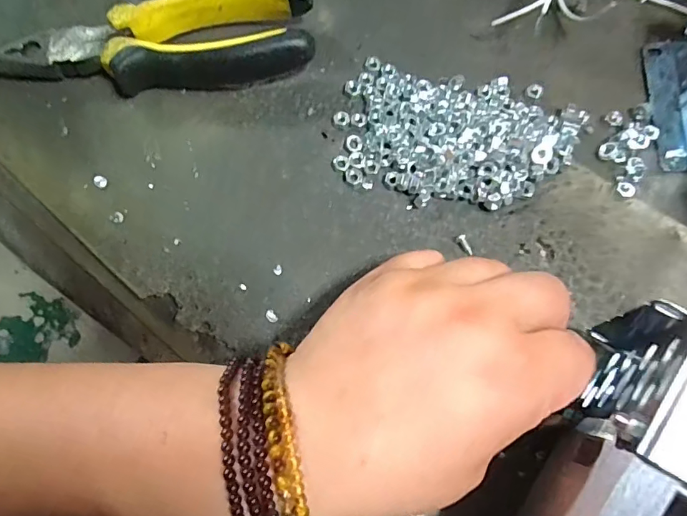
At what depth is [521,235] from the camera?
22.7 centimetres

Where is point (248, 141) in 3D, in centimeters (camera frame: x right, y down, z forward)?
(-4.9, -5.8, 23.8)

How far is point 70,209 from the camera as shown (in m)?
0.221

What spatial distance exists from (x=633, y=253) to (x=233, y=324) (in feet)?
0.602

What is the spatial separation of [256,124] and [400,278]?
0.120m

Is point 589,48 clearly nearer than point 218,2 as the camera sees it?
No

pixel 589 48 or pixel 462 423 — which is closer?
pixel 462 423

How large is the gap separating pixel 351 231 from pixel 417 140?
0.054 meters

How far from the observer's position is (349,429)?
144 millimetres

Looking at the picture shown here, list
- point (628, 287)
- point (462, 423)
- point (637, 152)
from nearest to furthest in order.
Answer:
point (462, 423) → point (628, 287) → point (637, 152)

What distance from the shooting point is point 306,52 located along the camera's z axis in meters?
0.238

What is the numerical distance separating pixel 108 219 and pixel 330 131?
11.8cm

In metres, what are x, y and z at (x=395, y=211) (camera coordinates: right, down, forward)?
(0.024, -0.022, 0.234)

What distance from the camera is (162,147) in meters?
0.236

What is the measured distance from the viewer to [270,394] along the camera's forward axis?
0.151 metres

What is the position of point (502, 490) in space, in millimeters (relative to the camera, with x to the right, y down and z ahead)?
(67, 99, 202)

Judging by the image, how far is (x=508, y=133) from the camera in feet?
0.768

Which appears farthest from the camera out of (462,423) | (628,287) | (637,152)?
(637,152)

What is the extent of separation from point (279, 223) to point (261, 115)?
6.1cm

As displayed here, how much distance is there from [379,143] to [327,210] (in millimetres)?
42

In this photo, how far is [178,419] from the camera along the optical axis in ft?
0.487

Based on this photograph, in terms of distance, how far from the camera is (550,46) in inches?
10.56

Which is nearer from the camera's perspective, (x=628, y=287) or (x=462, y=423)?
(x=462, y=423)
